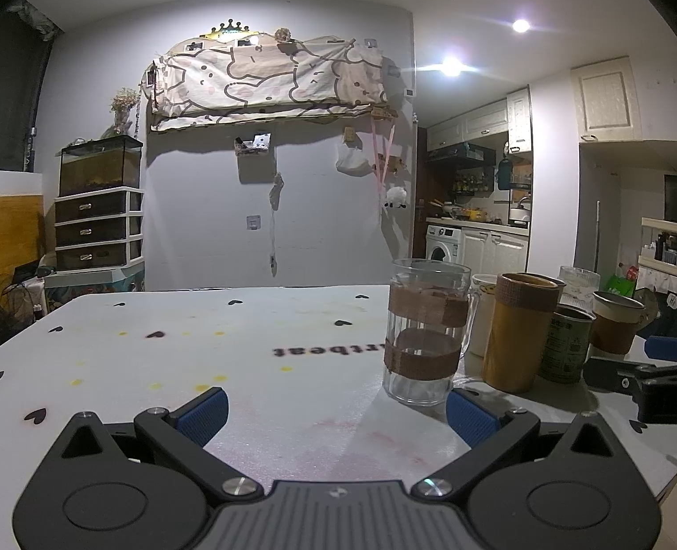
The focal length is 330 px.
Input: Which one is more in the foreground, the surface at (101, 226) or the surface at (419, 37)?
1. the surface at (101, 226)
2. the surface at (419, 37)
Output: 1
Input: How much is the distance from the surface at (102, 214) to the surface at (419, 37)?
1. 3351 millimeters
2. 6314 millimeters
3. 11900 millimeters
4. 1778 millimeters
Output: 4
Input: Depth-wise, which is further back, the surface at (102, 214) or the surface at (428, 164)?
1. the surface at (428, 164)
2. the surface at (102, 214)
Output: 1
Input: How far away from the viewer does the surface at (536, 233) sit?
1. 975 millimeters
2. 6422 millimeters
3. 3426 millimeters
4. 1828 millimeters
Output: 4
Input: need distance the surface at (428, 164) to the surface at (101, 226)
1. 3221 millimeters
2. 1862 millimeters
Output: 1
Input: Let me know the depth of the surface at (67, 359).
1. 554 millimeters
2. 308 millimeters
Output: 2
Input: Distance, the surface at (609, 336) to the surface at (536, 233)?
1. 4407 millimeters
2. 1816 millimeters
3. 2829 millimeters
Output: 2
